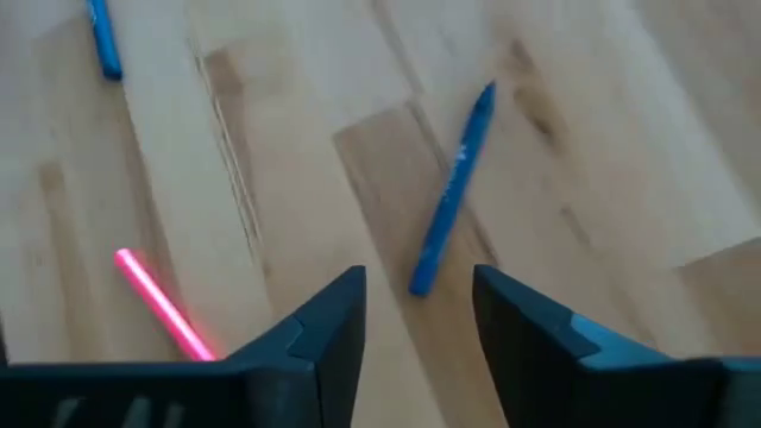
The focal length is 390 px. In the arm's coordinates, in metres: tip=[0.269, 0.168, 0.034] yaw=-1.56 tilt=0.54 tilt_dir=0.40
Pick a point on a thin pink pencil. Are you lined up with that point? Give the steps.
Thin pink pencil: at (146, 287)
Spot straight below the gripper: (437, 276)
Offset right in the image ≈ -0.123 m
Offset up in the image ≈ -0.006 m
Image right, in the arm's axes = (cos(yaw), sin(yaw)) = (cos(-1.56), sin(-1.56)) = (0.011, -1.000)
Image up, in the arm's axes = (-sin(yaw), cos(yaw)) = (1.000, 0.011)
Move = offset right * image right + offset up * image up = -0.123 * (0.011, -1.000) + (-0.006) * (1.000, 0.011) = (-0.007, 0.123) m
Target = tip + move = (0.269, 0.168) + (-0.007, 0.123) = (0.262, 0.291) m
Distance to move = sqrt((-0.007)^2 + 0.123^2) = 0.123 m
Lined up (within 0.02 m)? 0.123 >= 0.02, so no
